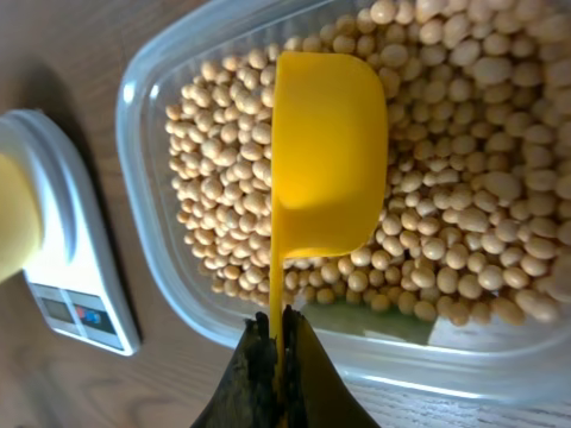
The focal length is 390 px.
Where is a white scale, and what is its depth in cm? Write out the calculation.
Location: (70, 271)
Edges: (15, 111), (99, 346)
Span in the image = √((99 − 15)² + (346 − 111)²) = 250 px
Physical span ≈ 21.8 cm
Depth = focal length × physical span / span in the image = 390 × 21.8 / 250 = 34.0 cm
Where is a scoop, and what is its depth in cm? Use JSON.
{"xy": [330, 111], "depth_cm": 10.0}
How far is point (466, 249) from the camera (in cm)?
11.5
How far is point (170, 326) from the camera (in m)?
0.305
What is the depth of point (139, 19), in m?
0.236
